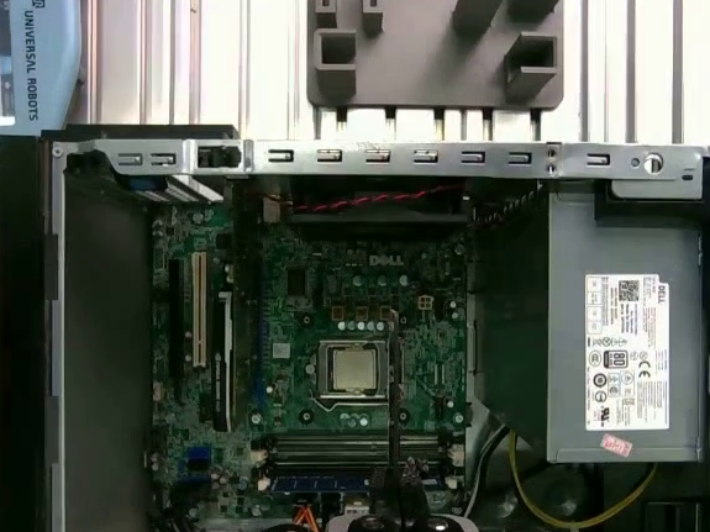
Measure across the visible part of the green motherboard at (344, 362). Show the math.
Actual span ≈ 24.2 cm
Opposite edges: (153, 360), (464, 364)
Span in pixels = √((464 − 153)² + (364 − 360)²) = 311 px
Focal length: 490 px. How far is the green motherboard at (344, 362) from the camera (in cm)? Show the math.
Distance = focal length × actual span / span in pixels = 490 × 24.2 / 311 = 38.1 cm
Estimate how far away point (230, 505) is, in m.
0.380
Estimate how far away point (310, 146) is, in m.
0.222
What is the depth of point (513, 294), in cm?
29.8
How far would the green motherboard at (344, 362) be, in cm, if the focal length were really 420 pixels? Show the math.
Distance = focal length × actual span / span in pixels = 420 × 24.2 / 311 = 32.7 cm
